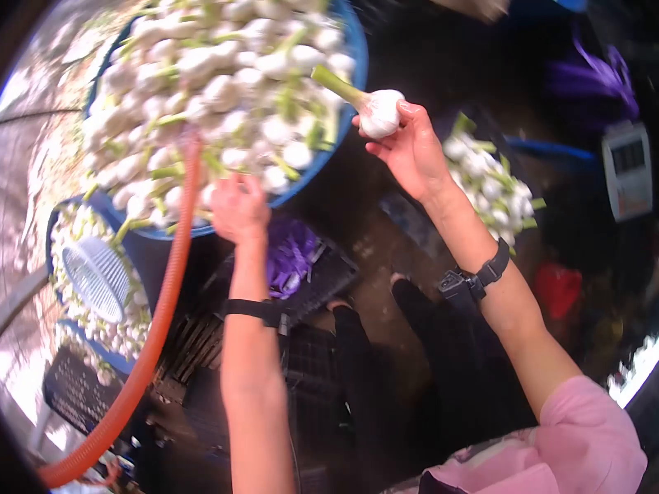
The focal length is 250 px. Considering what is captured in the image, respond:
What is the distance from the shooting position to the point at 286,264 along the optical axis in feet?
2.85

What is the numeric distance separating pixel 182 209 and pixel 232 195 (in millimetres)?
109

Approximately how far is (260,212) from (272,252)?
51.3 centimetres

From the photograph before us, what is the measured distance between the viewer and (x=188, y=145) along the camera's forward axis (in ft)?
1.25

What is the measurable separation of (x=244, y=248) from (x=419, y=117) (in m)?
0.29

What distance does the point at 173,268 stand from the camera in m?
0.34

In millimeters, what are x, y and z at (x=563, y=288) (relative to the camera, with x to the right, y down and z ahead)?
(1187, 208, 865)

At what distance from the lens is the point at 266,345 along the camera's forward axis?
0.27 meters

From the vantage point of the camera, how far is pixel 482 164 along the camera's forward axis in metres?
0.51

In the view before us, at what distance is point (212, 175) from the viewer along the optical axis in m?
0.42

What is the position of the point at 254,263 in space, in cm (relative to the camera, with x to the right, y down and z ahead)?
(-10.5, 2.3, 34.1)

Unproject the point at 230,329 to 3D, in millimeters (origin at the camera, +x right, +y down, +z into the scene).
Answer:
(-118, 95, 270)

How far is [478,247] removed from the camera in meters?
0.27

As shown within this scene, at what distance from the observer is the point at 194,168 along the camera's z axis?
391 mm

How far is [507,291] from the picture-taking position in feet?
0.83
